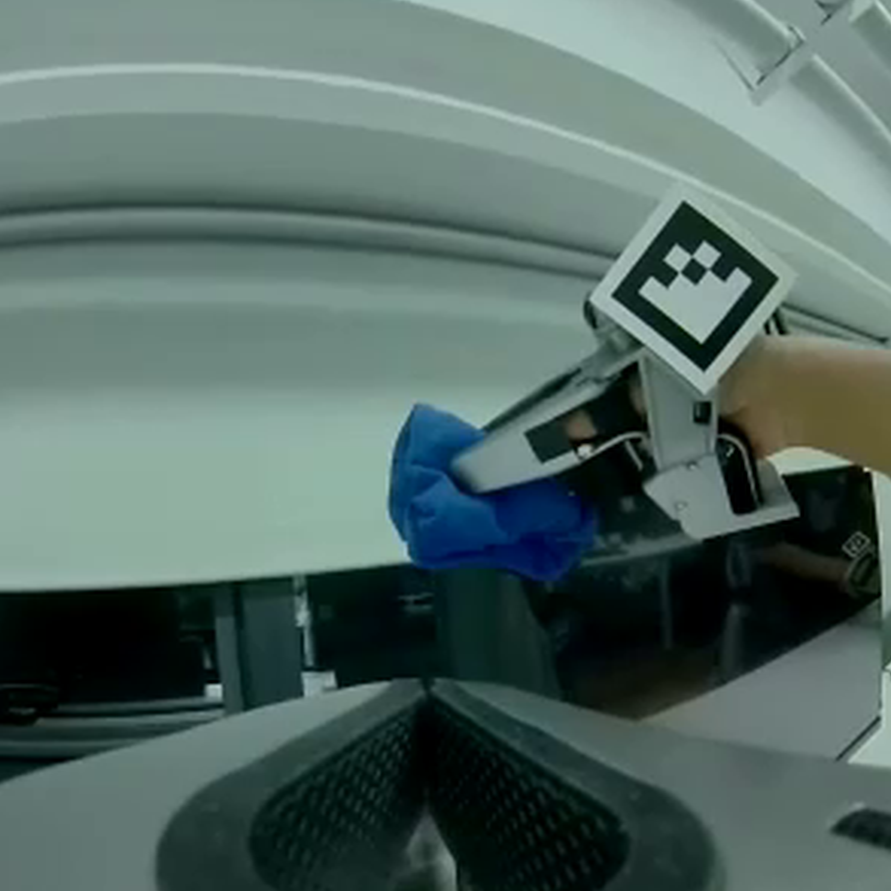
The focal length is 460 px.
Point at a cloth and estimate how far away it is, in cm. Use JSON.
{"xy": [536, 530], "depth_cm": 27.2}
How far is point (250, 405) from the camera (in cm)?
67.2
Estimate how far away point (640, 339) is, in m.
0.184
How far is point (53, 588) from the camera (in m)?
0.525
